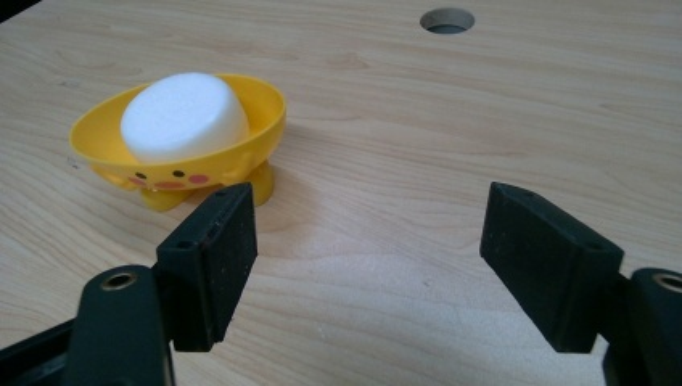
Q: I'm trying to tell which is farther from the camera, the yellow duck-faced bowl at [105, 151] or the spot at pixel [32, 71]. Format: JSON
A: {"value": "spot at pixel [32, 71]"}
Q: Looking at this photo, is the spot at pixel [624, 98] farther from the camera than the spot at pixel [203, 78]? Format: JSON
A: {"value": true}
Q: I want to know how far the spot at pixel [597, 177] is from the white round block at [182, 116]. Report lengths in centimetres. Format: JSON
A: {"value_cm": 24}
